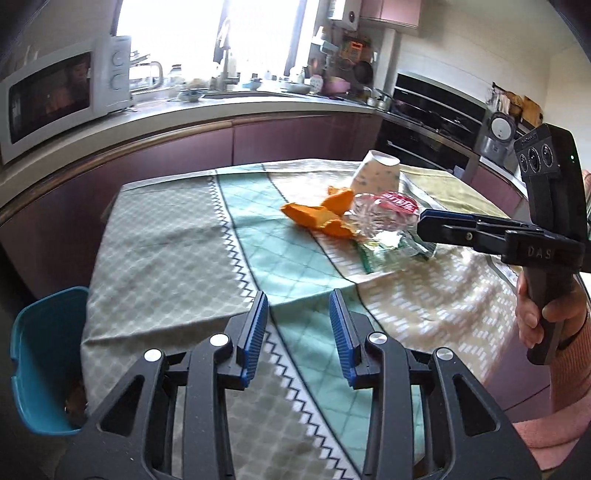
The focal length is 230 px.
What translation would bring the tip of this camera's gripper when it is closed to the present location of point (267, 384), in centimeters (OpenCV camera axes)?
(-2.1, 6.6, 0.1)

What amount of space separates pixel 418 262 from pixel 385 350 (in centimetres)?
23.0

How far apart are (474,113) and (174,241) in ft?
7.603

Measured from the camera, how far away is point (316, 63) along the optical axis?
4.778 feet

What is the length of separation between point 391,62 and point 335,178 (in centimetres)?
218.8

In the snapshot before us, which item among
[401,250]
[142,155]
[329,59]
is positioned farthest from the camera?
[329,59]

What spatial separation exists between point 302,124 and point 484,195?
1455 millimetres

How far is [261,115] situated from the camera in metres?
0.686

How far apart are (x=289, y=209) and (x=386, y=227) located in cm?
11.4

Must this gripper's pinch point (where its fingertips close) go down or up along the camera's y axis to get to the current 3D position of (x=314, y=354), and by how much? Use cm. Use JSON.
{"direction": "down", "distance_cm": 5.3}

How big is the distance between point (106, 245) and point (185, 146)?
1.341 ft

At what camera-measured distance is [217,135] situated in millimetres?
580

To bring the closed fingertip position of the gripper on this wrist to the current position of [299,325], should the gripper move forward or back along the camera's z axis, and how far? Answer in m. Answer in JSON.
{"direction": "forward", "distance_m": 0.042}

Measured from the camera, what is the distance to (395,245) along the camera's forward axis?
0.235m

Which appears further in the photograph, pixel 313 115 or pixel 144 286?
pixel 313 115

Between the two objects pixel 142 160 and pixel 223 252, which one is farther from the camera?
pixel 142 160

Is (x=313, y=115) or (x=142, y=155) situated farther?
(x=313, y=115)

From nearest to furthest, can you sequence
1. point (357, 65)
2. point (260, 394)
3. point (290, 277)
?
1. point (260, 394)
2. point (290, 277)
3. point (357, 65)

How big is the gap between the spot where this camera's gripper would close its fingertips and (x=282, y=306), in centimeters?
5.4

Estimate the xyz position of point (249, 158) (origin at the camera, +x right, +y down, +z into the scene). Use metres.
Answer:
(-0.167, -0.276, 0.743)

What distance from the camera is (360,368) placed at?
6.5cm

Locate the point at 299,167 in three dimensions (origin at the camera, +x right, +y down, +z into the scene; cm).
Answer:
(0.2, -13.2, 41.4)

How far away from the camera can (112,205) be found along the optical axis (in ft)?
0.963

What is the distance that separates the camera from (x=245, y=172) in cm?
36.3

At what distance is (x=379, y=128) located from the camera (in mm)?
1600

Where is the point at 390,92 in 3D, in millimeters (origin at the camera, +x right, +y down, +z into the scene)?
(903, -1423, 1746)

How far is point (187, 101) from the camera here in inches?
22.86
